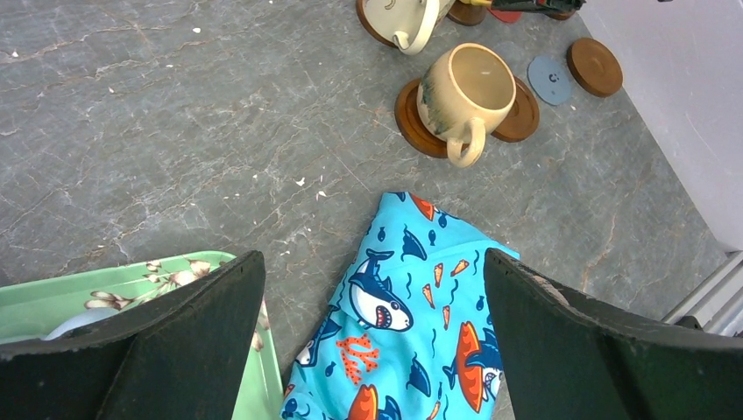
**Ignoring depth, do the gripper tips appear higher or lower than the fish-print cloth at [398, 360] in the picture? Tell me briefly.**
The gripper tips are higher in the picture.

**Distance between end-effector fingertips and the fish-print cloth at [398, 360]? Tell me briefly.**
Looks like 226 mm.

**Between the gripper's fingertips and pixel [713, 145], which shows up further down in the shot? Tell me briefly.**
In the shot, the gripper's fingertips appear further down.

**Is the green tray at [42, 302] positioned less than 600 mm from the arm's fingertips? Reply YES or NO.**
YES

